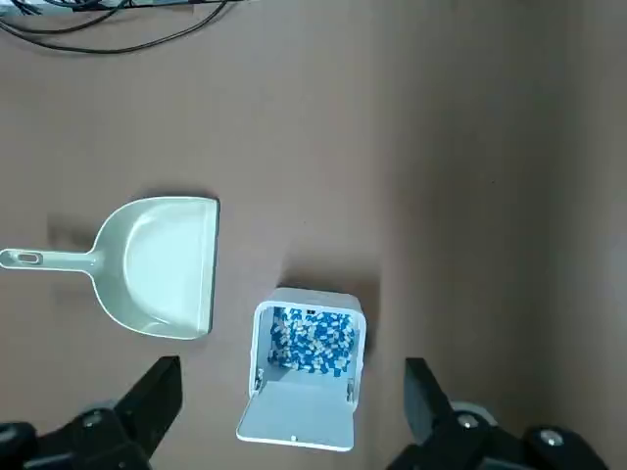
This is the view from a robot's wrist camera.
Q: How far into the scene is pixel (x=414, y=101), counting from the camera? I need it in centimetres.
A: It's roughly 59.1 centimetres from the lens.
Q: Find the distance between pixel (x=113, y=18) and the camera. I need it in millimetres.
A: 610 millimetres or so.
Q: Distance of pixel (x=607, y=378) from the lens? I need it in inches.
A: 23.7 inches from the camera.
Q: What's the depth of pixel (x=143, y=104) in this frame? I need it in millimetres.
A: 618 millimetres.
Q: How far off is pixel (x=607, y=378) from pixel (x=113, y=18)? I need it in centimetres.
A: The distance is about 98.6 centimetres.
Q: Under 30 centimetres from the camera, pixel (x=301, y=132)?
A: no
